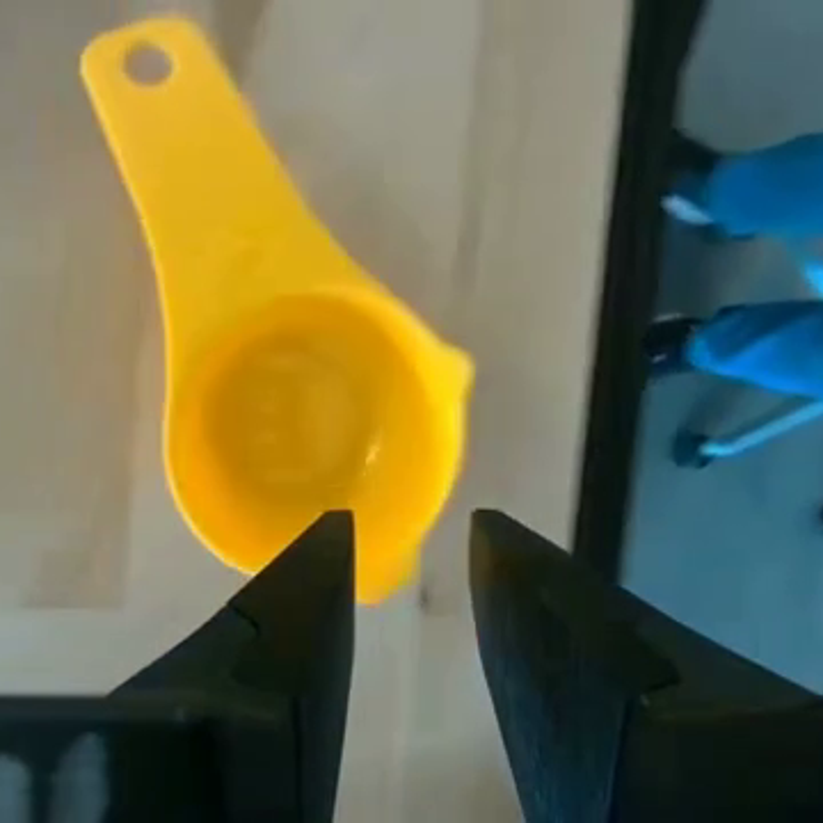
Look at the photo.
Prompt: For the next grasp on the yellow cup, shift left or shift right?
Response: left

Prompt: gripper pushed 3 centimeters where it points... still short of the yellow cup? True or false?
Response: true

